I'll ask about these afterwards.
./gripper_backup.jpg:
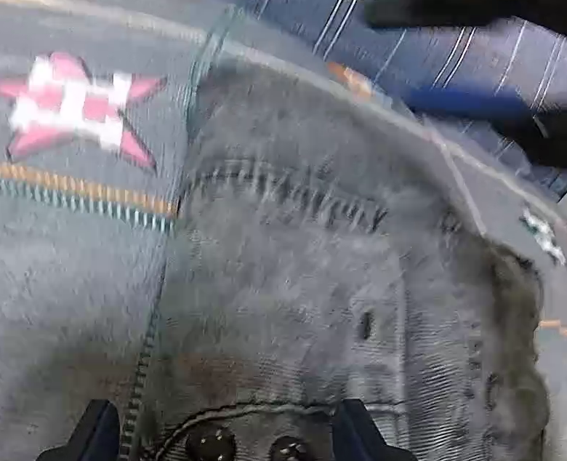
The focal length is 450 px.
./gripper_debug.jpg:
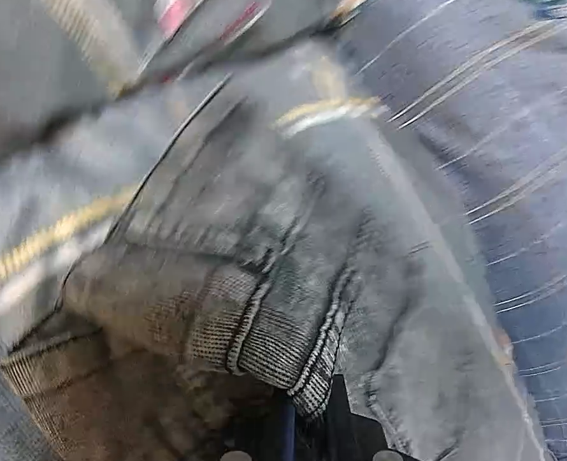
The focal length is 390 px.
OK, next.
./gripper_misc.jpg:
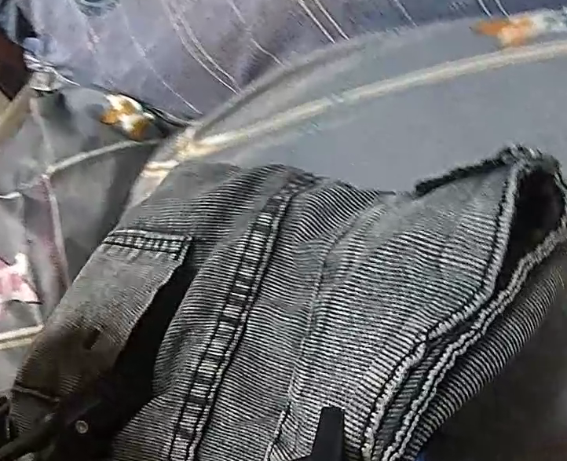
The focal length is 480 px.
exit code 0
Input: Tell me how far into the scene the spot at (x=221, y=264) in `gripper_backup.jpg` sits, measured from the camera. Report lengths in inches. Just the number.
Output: 5.7
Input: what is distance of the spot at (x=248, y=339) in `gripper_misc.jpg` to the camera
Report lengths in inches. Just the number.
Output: 6.6
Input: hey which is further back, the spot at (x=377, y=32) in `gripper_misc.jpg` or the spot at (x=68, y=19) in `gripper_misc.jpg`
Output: spot at (x=68, y=19) in `gripper_misc.jpg`
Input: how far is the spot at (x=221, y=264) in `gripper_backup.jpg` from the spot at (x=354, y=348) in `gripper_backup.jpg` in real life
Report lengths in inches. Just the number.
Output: 2.0
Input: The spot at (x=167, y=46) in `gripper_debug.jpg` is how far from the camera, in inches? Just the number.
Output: 7.8
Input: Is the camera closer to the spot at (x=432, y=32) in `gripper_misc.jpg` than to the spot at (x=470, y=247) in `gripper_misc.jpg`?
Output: No.
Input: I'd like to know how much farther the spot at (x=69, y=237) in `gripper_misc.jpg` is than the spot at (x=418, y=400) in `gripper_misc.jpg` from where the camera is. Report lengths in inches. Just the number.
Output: 15.8
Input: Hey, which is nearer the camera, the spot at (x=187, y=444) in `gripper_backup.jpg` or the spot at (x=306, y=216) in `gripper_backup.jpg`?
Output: spot at (x=187, y=444) in `gripper_backup.jpg`
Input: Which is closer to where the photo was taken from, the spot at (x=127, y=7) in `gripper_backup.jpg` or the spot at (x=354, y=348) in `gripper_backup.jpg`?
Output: spot at (x=354, y=348) in `gripper_backup.jpg`
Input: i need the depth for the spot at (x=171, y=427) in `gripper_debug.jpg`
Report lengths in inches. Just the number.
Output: 5.3
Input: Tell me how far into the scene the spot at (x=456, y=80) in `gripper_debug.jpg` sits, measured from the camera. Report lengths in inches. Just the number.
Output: 16.3
